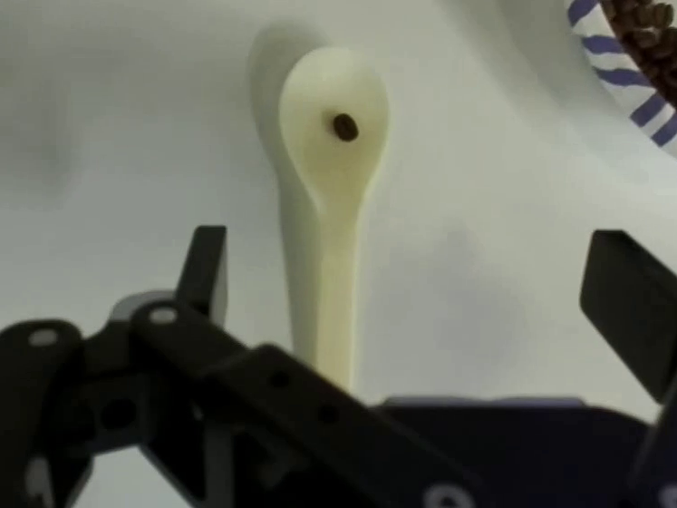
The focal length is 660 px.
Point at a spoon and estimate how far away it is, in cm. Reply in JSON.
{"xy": [339, 196], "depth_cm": 21.1}
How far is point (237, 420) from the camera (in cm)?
8.9
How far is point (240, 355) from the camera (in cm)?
9.7
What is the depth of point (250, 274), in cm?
20.3
